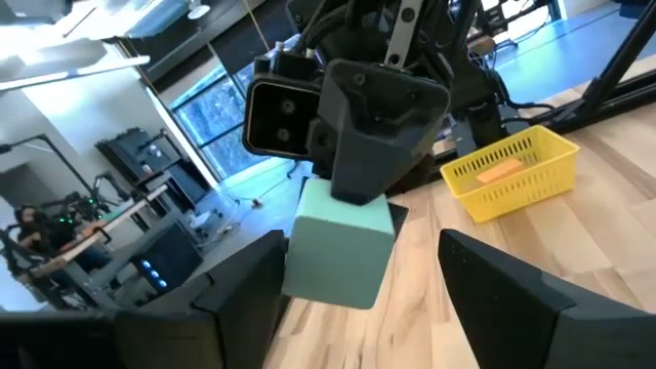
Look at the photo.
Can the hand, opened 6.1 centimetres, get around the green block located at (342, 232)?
yes
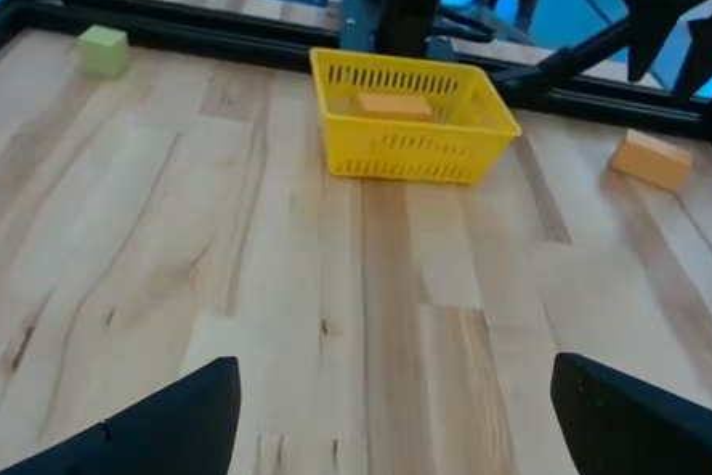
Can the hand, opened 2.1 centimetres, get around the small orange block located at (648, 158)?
no
